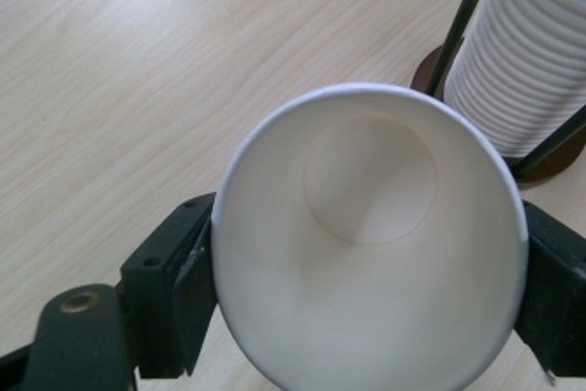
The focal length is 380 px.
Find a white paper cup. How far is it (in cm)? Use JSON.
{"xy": [370, 231], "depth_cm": 12.7}
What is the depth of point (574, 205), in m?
0.22
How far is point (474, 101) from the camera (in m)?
0.20
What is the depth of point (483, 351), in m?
0.08
